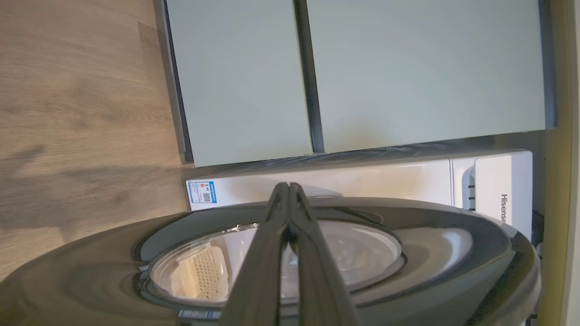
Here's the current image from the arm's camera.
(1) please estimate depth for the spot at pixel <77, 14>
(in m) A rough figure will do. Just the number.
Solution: 0.50
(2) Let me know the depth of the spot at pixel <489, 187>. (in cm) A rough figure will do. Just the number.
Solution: 37
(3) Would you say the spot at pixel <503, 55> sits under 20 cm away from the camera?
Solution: no
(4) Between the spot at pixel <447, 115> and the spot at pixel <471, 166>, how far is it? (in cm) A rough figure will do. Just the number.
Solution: 10
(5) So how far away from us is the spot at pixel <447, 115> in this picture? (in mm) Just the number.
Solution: 369
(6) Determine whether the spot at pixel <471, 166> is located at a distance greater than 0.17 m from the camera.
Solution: yes
